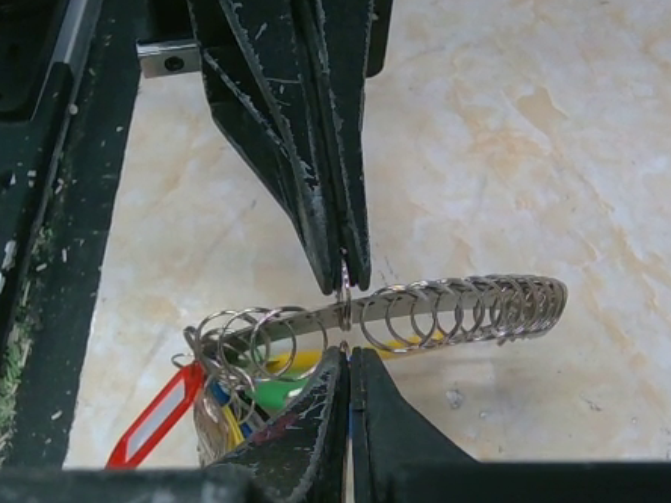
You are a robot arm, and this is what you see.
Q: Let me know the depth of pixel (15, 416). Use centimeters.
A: I'd say 26.4 cm.
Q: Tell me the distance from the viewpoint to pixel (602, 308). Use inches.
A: Its depth is about 11.5 in.
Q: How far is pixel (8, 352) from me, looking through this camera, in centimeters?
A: 27.8 cm or so.
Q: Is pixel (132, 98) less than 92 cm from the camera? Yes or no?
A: yes
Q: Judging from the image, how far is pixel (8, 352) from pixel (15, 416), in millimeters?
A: Just about 31 mm.
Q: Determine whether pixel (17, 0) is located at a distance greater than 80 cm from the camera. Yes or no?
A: no
